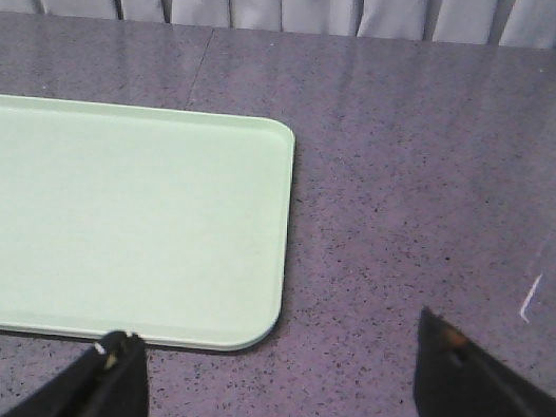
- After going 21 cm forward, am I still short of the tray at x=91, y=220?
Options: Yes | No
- Yes
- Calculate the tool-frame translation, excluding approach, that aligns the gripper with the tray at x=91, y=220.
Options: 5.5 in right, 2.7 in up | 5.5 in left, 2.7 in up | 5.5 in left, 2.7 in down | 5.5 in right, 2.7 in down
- 5.5 in left, 2.7 in down
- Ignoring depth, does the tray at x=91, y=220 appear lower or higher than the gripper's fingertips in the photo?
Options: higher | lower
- higher
